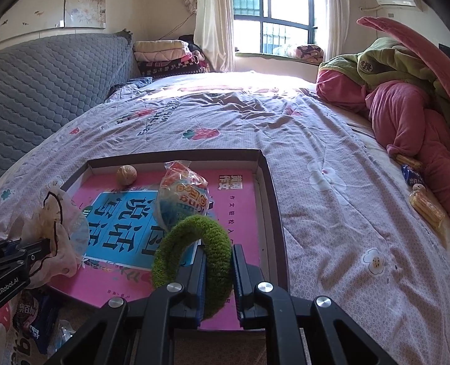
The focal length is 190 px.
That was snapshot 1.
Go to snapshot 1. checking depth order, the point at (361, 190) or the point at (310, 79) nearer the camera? point at (361, 190)
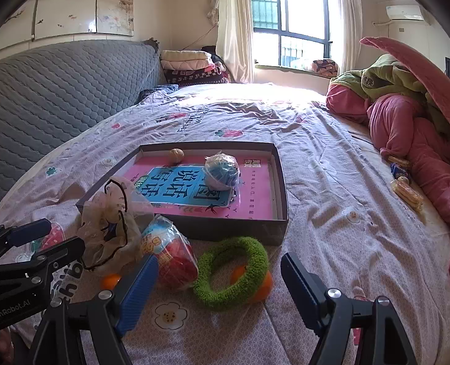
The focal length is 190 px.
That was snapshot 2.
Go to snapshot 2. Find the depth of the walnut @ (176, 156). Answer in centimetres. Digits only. 36.3
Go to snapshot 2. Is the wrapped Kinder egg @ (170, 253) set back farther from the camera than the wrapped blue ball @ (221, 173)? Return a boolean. False
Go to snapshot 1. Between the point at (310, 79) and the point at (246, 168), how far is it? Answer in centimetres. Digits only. 288.9
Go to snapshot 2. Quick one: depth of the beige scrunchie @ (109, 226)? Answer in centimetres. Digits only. 18.0
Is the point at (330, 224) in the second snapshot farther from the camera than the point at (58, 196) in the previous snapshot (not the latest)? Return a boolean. True
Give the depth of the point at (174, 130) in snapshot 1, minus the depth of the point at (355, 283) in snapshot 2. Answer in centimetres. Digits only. 26.4
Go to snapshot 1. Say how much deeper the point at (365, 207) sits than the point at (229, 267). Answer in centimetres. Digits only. 11.3
